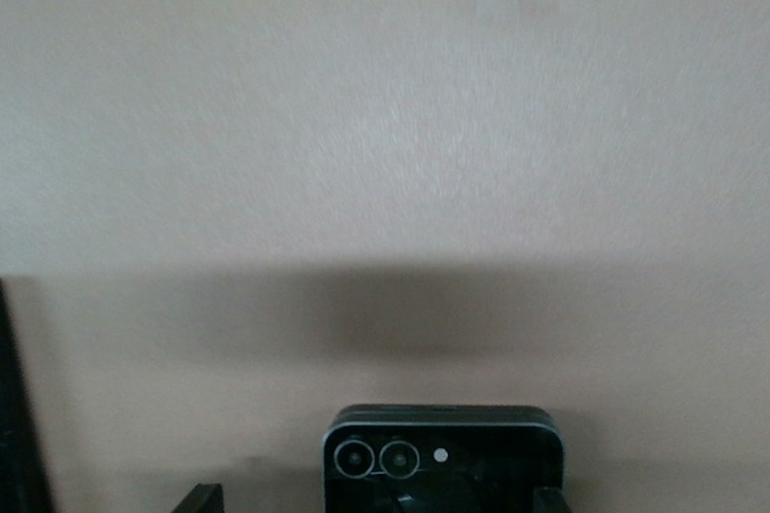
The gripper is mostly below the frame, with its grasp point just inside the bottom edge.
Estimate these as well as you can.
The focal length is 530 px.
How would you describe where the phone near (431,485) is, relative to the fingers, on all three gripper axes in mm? 16 mm right / 9 mm up / 11 mm back
